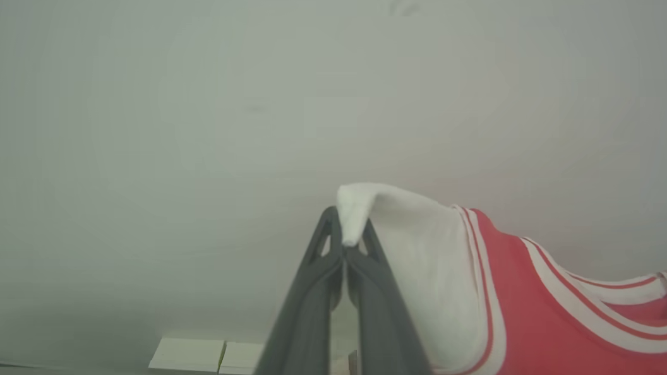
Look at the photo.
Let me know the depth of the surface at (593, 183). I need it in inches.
11.5 in
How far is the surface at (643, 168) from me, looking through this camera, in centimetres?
27.9 cm
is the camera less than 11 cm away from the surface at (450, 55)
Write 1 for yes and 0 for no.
0
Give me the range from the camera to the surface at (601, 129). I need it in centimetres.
26.4 cm
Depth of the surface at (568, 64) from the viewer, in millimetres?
241 mm
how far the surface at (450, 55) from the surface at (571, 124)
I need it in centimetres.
13.3 cm
